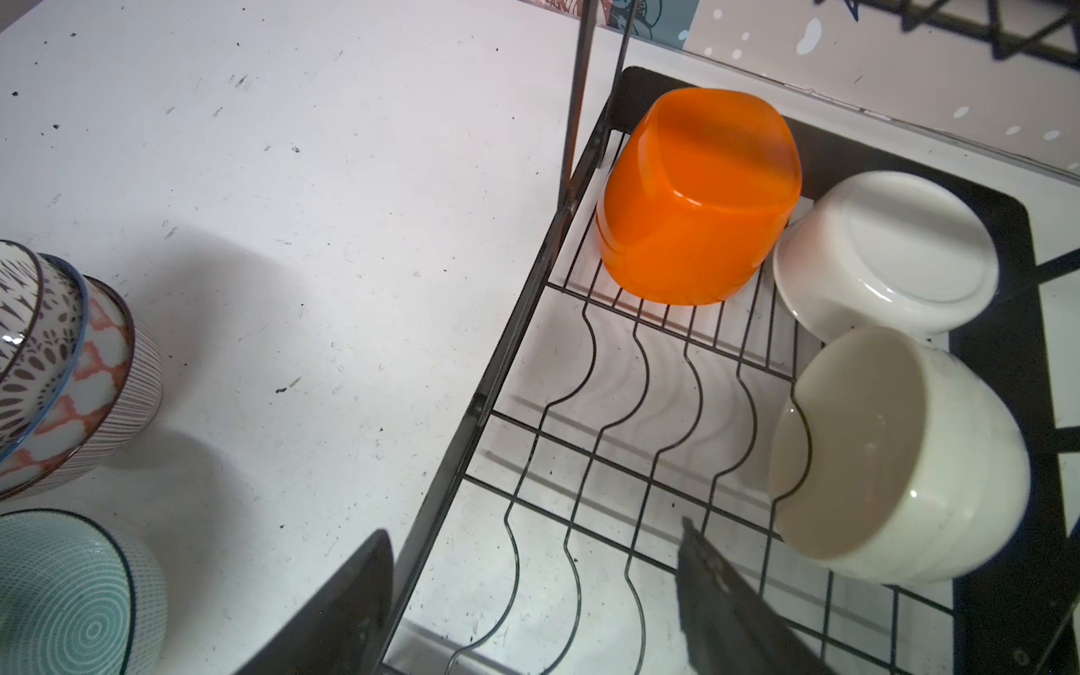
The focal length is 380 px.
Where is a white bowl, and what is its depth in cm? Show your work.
Location: (909, 502)
Opposite edges: (853, 576), (949, 355)
Size in the image = sqrt((949 - 853)**2 + (576 - 355)**2) = 241 px
Actual size ~ 9.4 cm
Distance = focal length * actual size / size in the image = 380 * 9.4 / 241 = 14.8 cm
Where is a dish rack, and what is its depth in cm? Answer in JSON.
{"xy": [613, 434], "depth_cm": 24.8}
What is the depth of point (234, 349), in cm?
25.9
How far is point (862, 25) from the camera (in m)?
0.350
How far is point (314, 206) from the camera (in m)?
0.302
